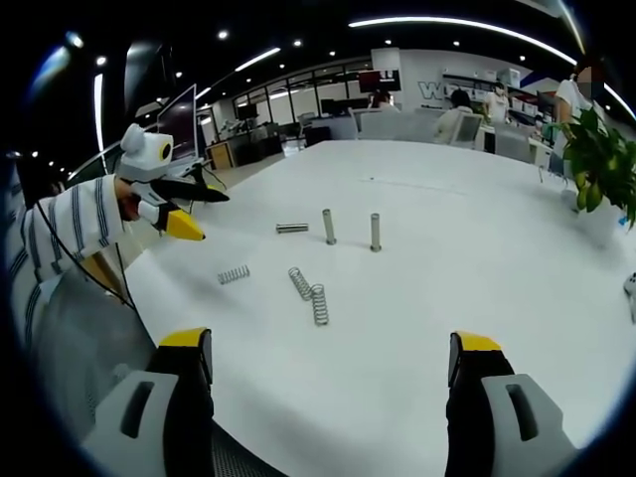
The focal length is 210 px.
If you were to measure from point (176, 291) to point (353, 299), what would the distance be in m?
0.30

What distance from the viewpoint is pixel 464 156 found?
693mm

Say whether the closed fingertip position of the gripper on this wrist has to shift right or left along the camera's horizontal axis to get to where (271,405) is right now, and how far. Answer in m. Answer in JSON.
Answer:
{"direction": "left", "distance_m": 0.055}

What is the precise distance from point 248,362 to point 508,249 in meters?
0.41

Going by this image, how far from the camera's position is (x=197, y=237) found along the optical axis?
0.19 meters

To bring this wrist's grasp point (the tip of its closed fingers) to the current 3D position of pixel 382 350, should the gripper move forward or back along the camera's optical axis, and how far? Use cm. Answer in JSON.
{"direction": "forward", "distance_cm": 5.9}

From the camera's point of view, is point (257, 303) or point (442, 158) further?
point (442, 158)

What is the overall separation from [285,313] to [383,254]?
15.9cm

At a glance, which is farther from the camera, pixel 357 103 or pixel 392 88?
pixel 357 103

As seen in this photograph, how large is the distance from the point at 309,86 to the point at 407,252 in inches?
242.87

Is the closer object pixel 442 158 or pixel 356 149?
pixel 442 158

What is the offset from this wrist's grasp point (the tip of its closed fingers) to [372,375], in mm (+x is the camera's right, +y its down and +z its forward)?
(38, 61, 40)

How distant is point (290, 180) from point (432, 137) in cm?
97.8

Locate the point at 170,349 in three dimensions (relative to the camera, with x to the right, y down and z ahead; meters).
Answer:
(-0.068, 0.047, 0.065)

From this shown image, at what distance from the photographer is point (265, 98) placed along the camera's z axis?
4.88 meters

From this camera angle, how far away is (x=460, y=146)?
5.133ft

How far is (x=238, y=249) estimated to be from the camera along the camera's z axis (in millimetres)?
362

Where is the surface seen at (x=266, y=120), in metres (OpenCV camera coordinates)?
(-1.743, -3.570, 5.237)

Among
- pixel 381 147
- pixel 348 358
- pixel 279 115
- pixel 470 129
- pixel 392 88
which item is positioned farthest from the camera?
pixel 279 115

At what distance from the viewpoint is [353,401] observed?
14.6 centimetres

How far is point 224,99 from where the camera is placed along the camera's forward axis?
4.68 m

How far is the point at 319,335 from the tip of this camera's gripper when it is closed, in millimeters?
93

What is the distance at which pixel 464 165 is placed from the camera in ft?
1.95

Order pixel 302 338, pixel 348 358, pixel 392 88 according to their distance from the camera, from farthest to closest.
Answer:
pixel 392 88 → pixel 302 338 → pixel 348 358

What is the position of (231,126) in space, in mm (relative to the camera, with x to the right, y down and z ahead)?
(-2469, -3008, 4446)

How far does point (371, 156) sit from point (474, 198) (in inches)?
17.91

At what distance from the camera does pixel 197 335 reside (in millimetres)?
81
